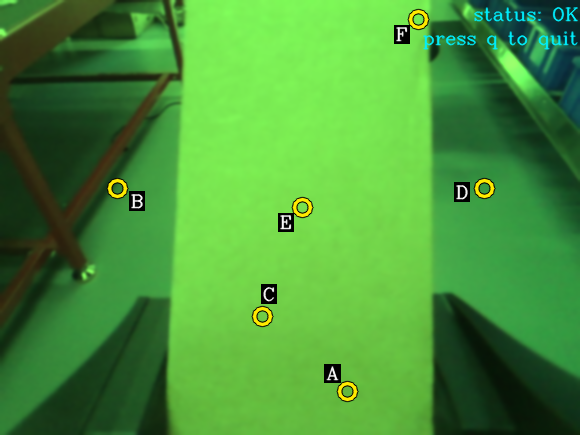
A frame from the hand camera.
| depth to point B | 138 cm. |
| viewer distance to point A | 8 cm. |
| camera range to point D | 144 cm. |
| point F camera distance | 8 cm. |
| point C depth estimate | 8 cm. |
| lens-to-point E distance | 8 cm. |
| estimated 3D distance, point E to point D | 149 cm. |
